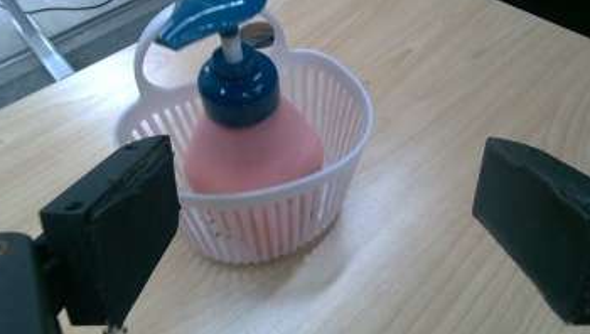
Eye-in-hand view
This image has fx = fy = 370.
Distance from camera to the point at (x=422, y=139): does it exceed 54 cm? Write 1 for yes and 0 for no.
0
Distance from camera to the point at (x=484, y=43): does it exceed 20 cm? Write 1 for yes and 0 for no.
1
Distance from camera to the point at (x=58, y=58): does it exceed 200 cm? Write 1 for yes and 0 for no.
0
Distance from camera to the point at (x=241, y=105): does it exceed 35 cm? Write 1 for yes and 0 for no.
0
Distance from camera to the point at (x=68, y=2): does it exceed 100 cm? Write 1 for yes and 0 for no.
1
Distance from camera to the point at (x=166, y=32): does it exceed 7.7 cm? Write 1 for yes and 0 for no.
1
Please determine how far apart the point at (x=241, y=105) and the point at (x=484, y=43) are. Roughly is fine.
33 cm
I'd like the distance from the camera to the point at (x=258, y=129). Roughly is fine.
17 cm
